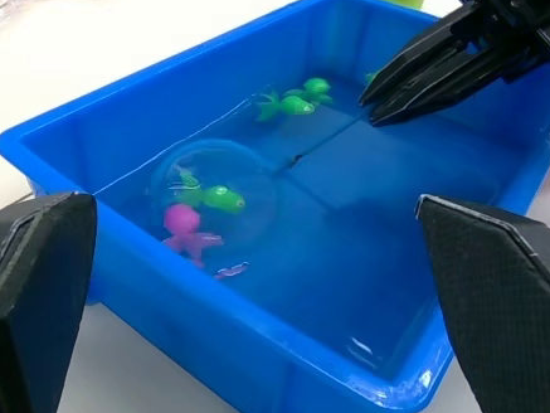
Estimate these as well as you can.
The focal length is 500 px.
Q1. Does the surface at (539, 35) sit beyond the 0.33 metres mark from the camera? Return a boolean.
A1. false

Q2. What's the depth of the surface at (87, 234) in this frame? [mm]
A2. 89

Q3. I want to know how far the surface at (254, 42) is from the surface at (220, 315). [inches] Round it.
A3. 8

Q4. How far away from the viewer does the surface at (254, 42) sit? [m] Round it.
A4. 0.31

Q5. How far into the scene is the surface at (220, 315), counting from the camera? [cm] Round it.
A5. 14

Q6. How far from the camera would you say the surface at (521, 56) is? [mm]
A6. 250

